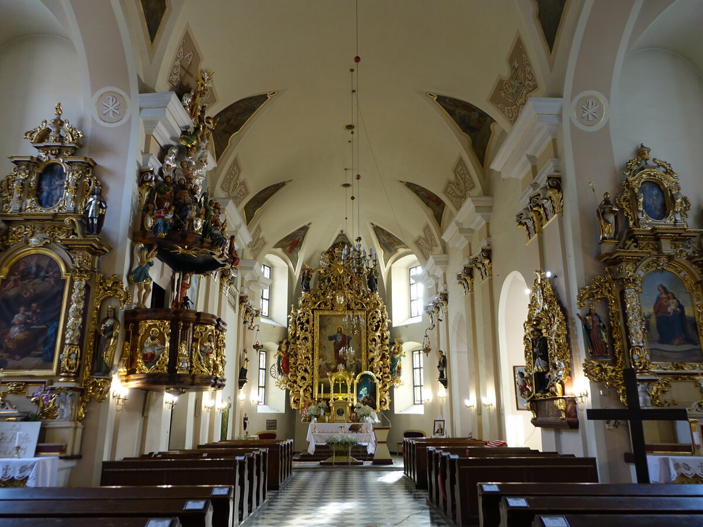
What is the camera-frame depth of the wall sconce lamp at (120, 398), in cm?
748.0
